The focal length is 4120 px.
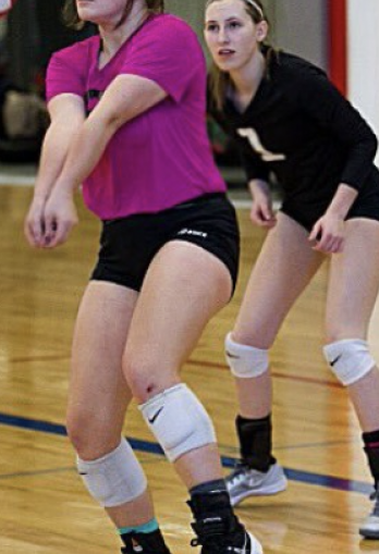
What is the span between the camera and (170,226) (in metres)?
9.58

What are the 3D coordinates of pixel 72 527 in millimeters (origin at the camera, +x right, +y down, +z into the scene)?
(-331, 709, 11660)

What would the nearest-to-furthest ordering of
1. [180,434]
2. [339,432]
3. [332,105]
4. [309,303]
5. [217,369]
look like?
[180,434]
[332,105]
[339,432]
[217,369]
[309,303]

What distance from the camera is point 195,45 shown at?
31.4ft

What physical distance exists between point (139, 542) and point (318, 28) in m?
17.4

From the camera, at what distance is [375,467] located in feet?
38.1

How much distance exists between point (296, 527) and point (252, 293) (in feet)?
2.96

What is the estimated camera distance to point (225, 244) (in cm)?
963

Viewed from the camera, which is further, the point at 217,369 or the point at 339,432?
the point at 217,369

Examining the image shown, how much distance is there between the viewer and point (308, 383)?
1620cm

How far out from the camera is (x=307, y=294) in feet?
69.4

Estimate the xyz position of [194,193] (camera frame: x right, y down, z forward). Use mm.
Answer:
(11, -196, 9608)

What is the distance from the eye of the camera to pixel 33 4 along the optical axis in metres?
36.3

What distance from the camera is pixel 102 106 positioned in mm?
9212

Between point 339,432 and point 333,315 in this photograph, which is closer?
point 333,315

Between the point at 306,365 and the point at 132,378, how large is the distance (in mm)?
7769

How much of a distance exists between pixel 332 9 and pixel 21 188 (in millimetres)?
5836

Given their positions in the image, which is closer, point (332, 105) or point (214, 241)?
point (214, 241)

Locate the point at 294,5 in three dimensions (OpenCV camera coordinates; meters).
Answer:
(0.70, -1.80, 27.28)

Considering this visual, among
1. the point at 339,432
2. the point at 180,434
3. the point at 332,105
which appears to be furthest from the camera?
the point at 339,432

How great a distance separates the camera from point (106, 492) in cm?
968

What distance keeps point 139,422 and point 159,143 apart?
535cm

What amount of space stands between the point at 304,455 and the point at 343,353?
197 cm
